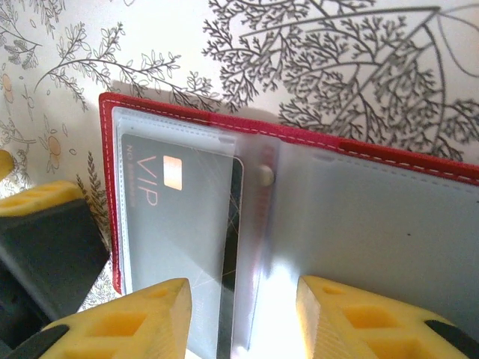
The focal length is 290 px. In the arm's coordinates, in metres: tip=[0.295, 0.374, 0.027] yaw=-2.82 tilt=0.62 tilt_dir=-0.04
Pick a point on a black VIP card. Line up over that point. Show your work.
Black VIP card: at (183, 190)
Where the gripper would land: (260, 276)
Gap right in the picture ≈ -0.031 m
Gap up in the picture ≈ 0.028 m
Picture right, in the arm's axes = (cos(yaw), sin(yaw)) = (cos(-2.82), sin(-2.82)) = (-0.949, -0.316)
Picture up, in the arm's axes = (-sin(yaw), cos(yaw)) = (0.316, -0.949)
Move = gap right · picture right + gap up · picture up = -0.031 · (-0.949, -0.316) + 0.028 · (0.316, -0.949) = (0.038, -0.017) m
Goal = tip + move = (0.295, 0.374) + (0.038, -0.017) = (0.333, 0.357) m
Distance to move = √(0.038² + (-0.017)²) = 0.042 m
Lined up before moving (within 0.02 m)? 0.042 ≥ 0.02, so no
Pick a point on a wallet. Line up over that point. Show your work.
Wallet: at (233, 205)
Where the gripper would land: (260, 276)
Gap right in the picture ≈ -0.009 m
Gap up in the picture ≈ 0.025 m
Picture right, in the arm's axes = (cos(yaw), sin(yaw)) = (cos(-2.82), sin(-2.82)) = (-0.949, -0.316)
Picture up, in the arm's axes = (-sin(yaw), cos(yaw)) = (0.316, -0.949)
Move = gap right · picture right + gap up · picture up = -0.009 · (-0.949, -0.316) + 0.025 · (0.316, -0.949) = (0.016, -0.021) m
Goal = tip + move = (0.295, 0.374) + (0.016, -0.021) = (0.311, 0.353) m
Distance to move = √(0.016² + (-0.021)²) = 0.026 m
Lined up before moving (within 0.02 m)? 0.026 ≥ 0.02, so no
